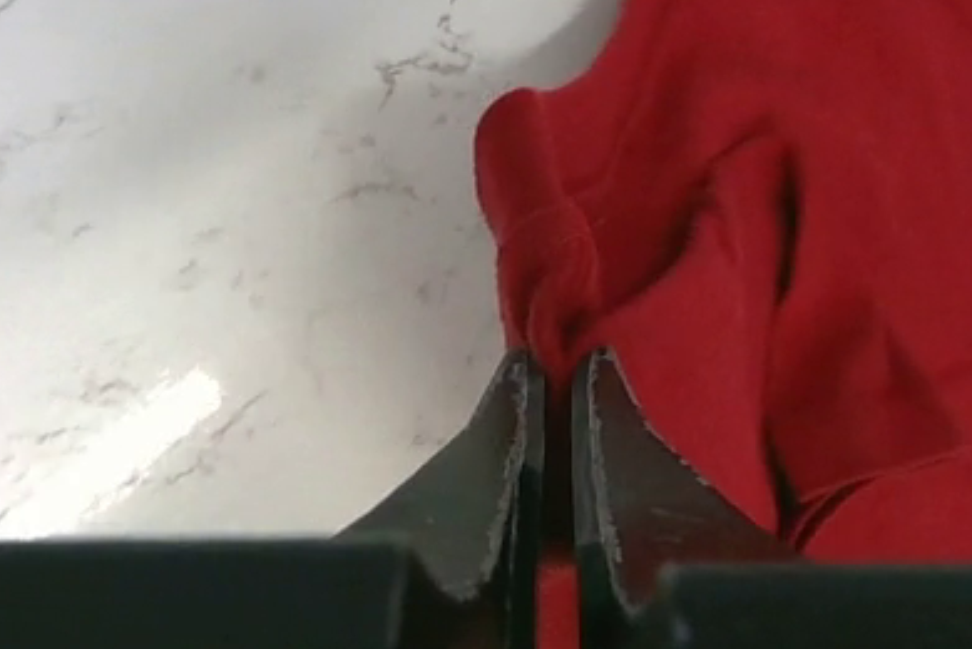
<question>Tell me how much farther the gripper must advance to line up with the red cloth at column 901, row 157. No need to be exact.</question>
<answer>0.15 metres</answer>
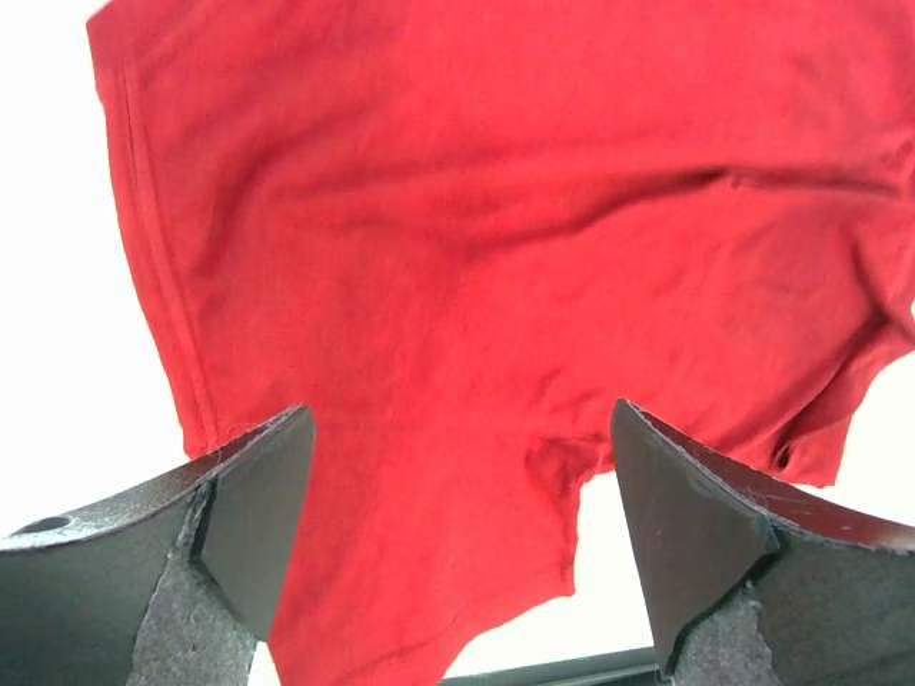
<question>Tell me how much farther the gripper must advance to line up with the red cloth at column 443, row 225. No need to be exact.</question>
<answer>0.15 metres</answer>
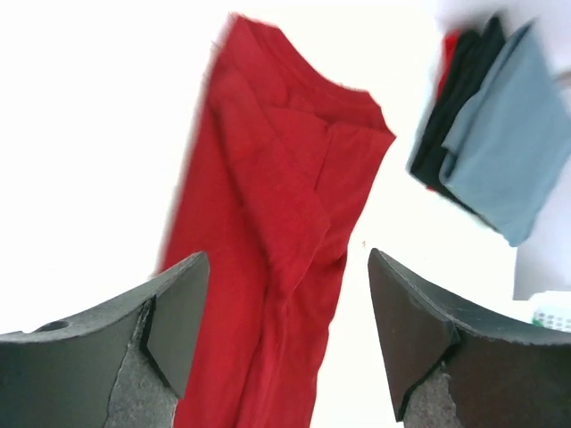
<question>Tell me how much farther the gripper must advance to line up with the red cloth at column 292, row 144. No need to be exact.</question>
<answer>0.20 metres</answer>
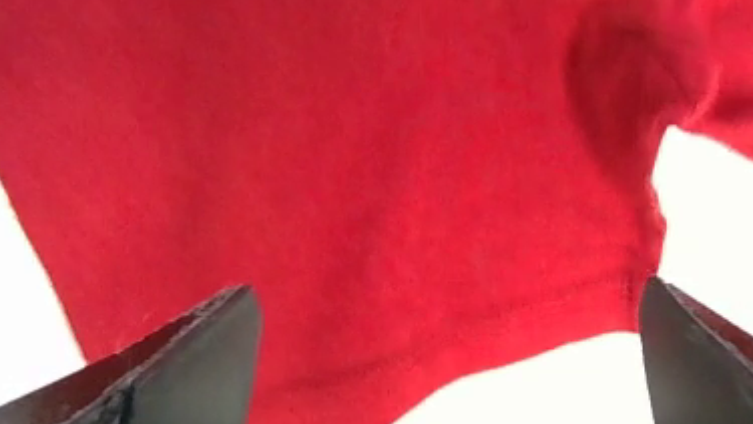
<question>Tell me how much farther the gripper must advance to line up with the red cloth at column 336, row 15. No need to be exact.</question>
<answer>0.10 metres</answer>
